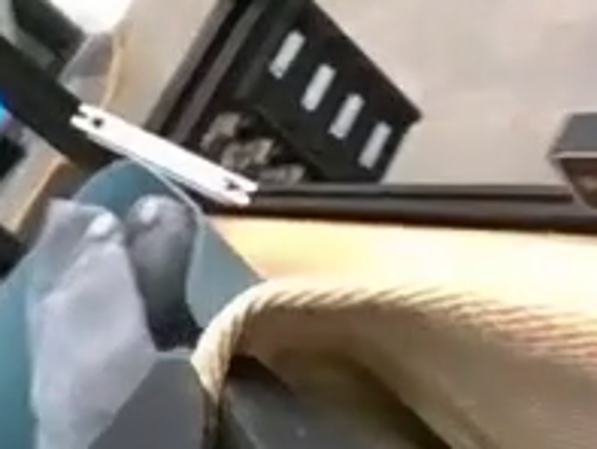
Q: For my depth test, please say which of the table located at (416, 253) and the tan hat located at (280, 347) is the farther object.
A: The table is deeper.
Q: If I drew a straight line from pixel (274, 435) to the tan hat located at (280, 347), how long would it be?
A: Around 2.4 centimetres, point to point.
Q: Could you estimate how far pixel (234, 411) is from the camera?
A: Maybe 9.0 centimetres.
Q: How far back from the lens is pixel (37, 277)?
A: Somewhere near 60.0 centimetres.
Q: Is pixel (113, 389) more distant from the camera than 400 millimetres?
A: yes
